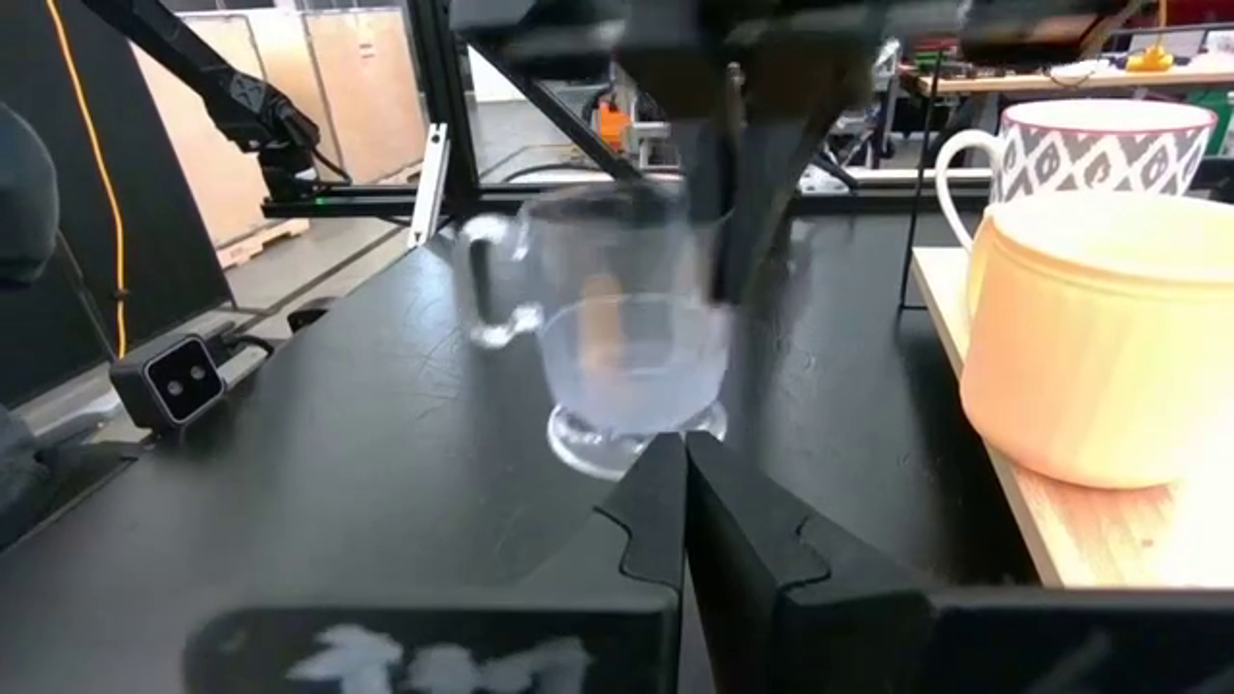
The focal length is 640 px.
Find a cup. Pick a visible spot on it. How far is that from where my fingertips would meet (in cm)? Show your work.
Where the fingertips would meet: at (684, 461), depth ≈ 10.9 cm
Cup: at (1099, 373), depth ≈ 18.9 cm
Forward = object depth − fingertip depth = 18.9 − 10.9 = 8.0 cm
Right of the fingertips ≈ 13.3 cm
Down from the fingertips ≈ -1.3 cm
Total distance = √(forward² + right² + down²) = √(8.0² + 13.3² + (-1.3)²) = 15.6 cm
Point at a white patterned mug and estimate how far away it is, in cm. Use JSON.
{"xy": [1073, 143], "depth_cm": 25.4}
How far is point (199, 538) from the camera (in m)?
0.280
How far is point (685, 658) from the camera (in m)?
0.217
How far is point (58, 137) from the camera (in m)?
1.780
